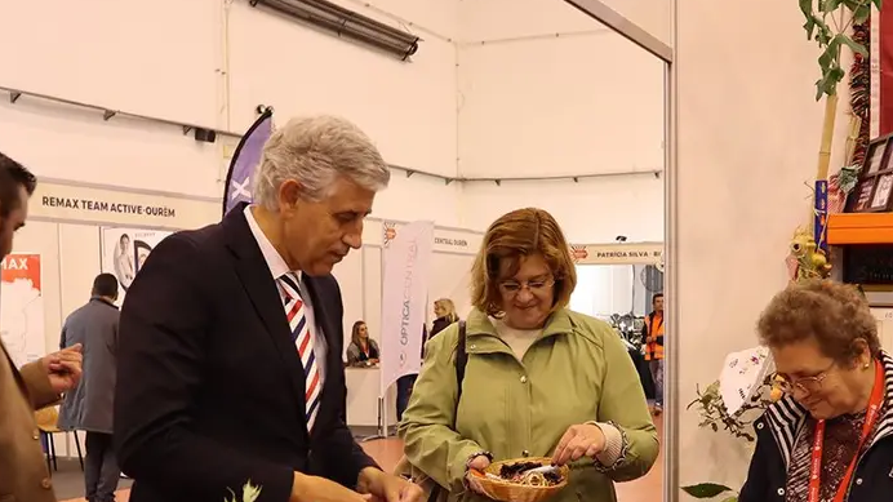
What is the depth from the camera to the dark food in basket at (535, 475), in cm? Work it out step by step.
Opposite edges: (499, 468), (563, 476)
Real size across the line of sight ≈ 13.9 cm
Apparent size = √((563 - 499)² + (476 - 468)²) = 64 px
Focal length ≈ 1100 px
Distance = focal length · real size / apparent size = 1100 · 13.9 / 64 = 238.9 cm
